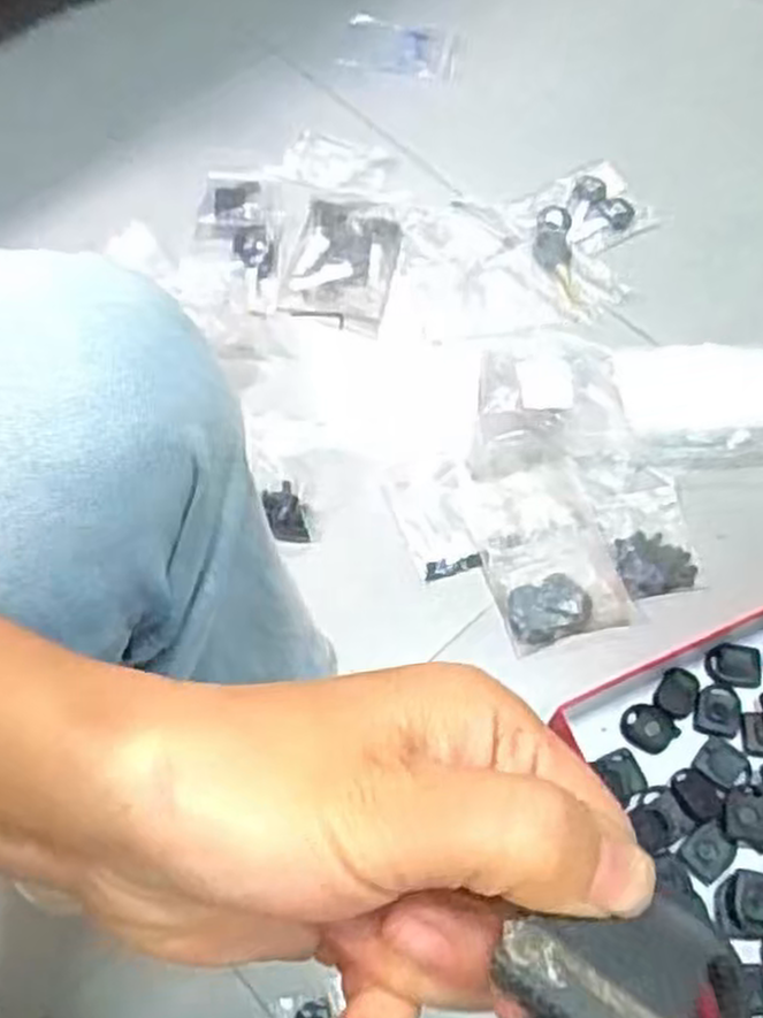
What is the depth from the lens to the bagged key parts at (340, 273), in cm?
82.3
